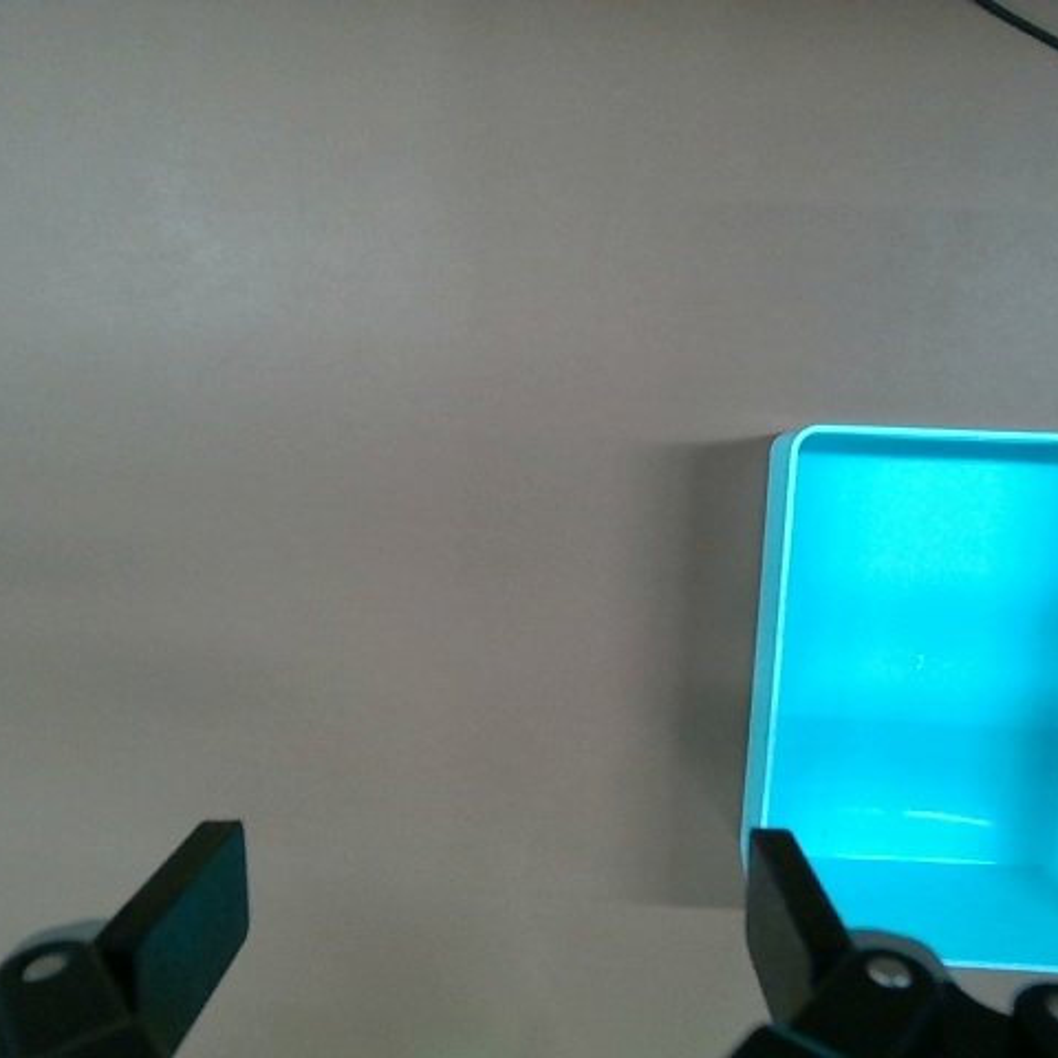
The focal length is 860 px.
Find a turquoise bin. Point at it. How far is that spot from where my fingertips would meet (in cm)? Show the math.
Where the fingertips would meet: at (505, 842), depth ≈ 16.4 cm
Turquoise bin: at (988, 618), depth ≈ 56.3 cm
Ahead = object depth - fingertip depth = 56.3 - 16.4 = 39.9 cm
Right of the fingertips ≈ 29.4 cm
Down from the fingertips ≈ -0.3 cm
Distance = √(ahead² + right² + down²) = √(39.9² + 29.4² + (-0.3)²) = 49.6 cm
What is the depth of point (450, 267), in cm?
53.8
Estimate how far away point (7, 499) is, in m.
0.577
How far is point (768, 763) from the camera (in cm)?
49.3
